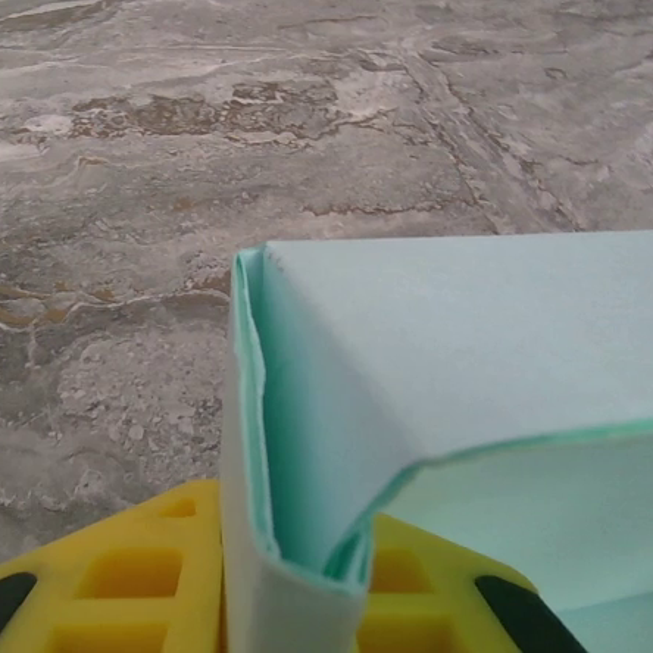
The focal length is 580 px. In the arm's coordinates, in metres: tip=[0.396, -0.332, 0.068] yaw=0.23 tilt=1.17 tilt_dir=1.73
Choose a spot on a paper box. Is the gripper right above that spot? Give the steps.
Paper box: at (474, 374)
Where the gripper would land: (253, 518)
Offset right in the image ≈ 0.020 m
Offset up in the image ≈ 0.003 m
Image right, in the arm's axes = (cos(yaw), sin(yaw)) = (cos(0.23), sin(0.23)) = (0.974, 0.228)
Image up, in the arm's axes = (-sin(yaw), cos(yaw)) = (-0.228, 0.974)
Move = offset right × image right + offset up × image up = 0.020 × (0.974, 0.228) + 0.003 × (-0.228, 0.974) = (0.019, 0.007) m
Goal = tip + move = (0.396, -0.332) + (0.019, 0.007) = (0.415, -0.325) m
Length of the move = √(0.019² + 0.007²) = 0.02025 m
Lined up (within 0.02 m)? 0.02025 ≥ 0.02, so no
